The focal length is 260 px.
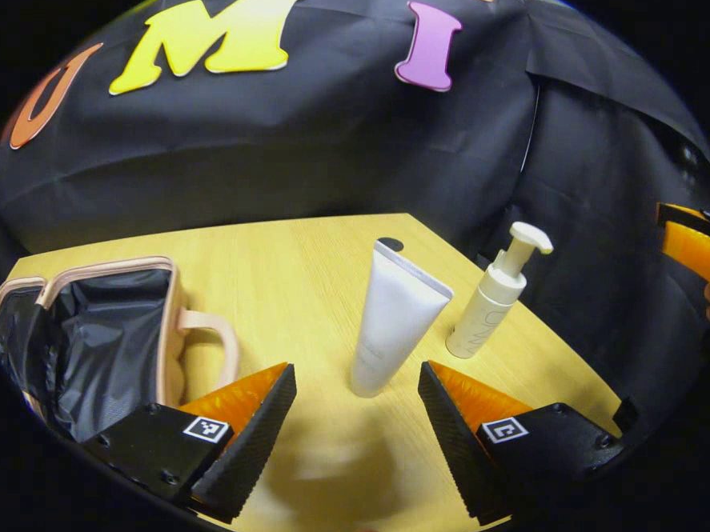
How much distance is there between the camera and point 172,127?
0.858ft

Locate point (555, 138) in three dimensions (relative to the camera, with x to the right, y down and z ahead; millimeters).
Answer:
(496, -361, 401)

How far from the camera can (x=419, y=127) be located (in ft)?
1.40

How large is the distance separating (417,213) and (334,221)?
0.20 m

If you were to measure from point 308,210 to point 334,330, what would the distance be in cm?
28.5

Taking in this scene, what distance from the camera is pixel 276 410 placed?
0.322 ft

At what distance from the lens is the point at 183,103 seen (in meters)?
0.24

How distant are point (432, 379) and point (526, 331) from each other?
295 mm

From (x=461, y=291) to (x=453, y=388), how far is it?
29.9 centimetres

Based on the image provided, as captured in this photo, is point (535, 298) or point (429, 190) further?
point (535, 298)

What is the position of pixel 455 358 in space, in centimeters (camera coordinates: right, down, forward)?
(11.8, 12.5, 26.8)

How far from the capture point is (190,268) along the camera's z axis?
336 millimetres

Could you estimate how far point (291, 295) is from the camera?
32.8cm

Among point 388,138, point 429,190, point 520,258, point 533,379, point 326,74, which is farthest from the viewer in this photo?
point 429,190

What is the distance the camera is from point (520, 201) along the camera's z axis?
0.55 metres

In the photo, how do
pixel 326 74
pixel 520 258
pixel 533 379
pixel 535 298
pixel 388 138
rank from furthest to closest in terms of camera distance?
pixel 535 298 > pixel 388 138 > pixel 326 74 > pixel 533 379 > pixel 520 258

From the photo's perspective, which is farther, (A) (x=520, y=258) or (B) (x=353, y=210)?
(B) (x=353, y=210)

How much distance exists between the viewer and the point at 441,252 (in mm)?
463

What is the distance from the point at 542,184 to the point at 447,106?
12.51 inches

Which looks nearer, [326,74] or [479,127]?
[326,74]

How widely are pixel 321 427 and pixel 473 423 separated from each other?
6.76 inches

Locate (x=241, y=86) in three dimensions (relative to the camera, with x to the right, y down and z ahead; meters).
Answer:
(-0.180, -0.313, 0.266)

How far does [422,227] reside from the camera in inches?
21.01
